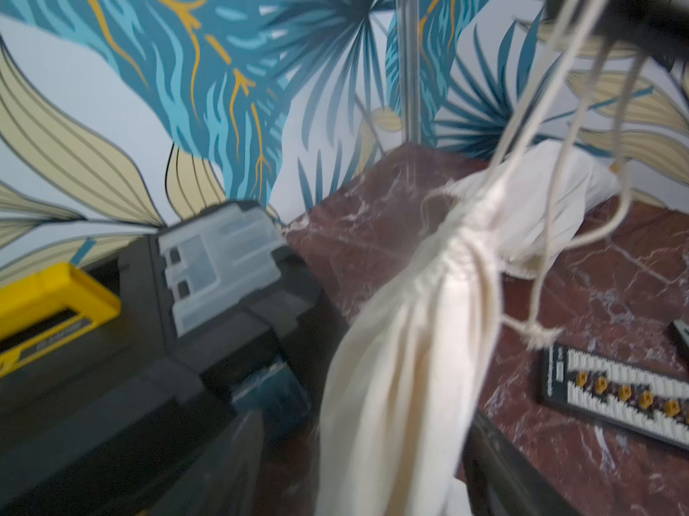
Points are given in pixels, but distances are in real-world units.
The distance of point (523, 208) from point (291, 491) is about 41.9 centimetres.
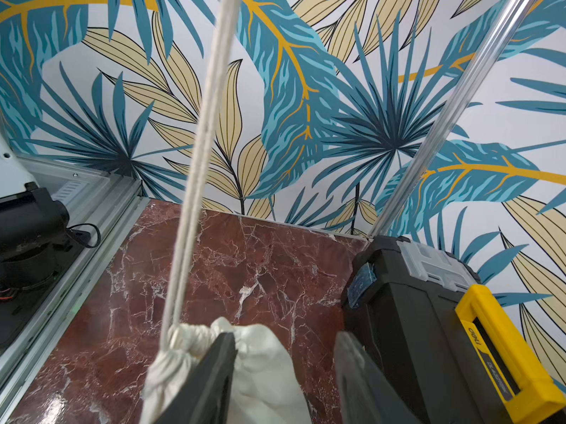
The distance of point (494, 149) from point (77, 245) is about 84.4 centimetres.
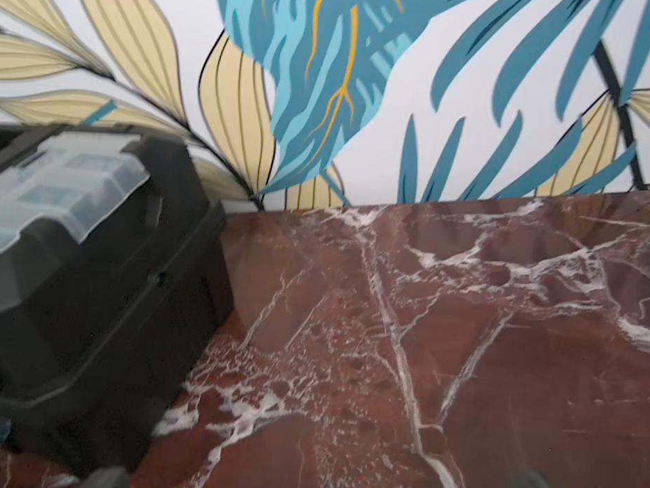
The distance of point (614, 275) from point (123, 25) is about 53.6 centimetres.
